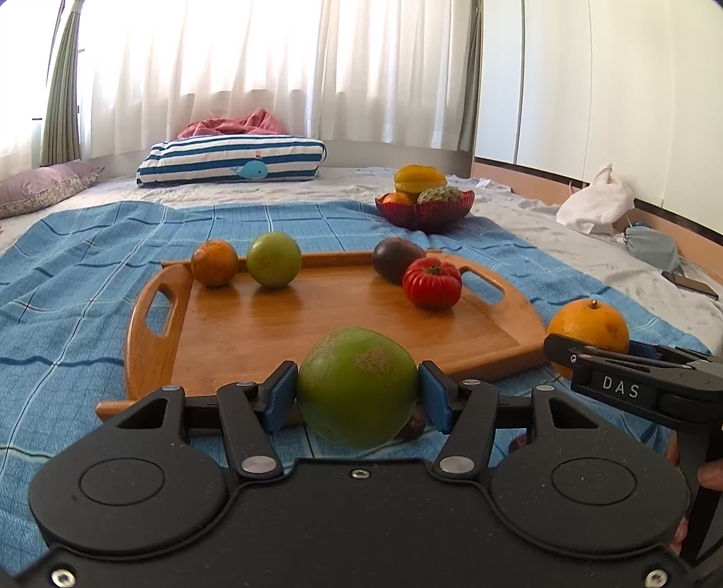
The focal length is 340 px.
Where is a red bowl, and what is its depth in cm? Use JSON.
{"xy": [430, 217], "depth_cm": 64.7}
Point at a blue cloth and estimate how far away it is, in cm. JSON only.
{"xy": [73, 276], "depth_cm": 32.2}
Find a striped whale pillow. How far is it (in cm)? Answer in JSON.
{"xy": [217, 158], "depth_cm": 105.2}
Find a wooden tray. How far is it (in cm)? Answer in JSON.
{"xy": [234, 331], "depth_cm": 27.5}
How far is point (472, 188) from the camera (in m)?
1.315
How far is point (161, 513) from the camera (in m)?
0.040
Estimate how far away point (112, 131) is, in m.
1.250
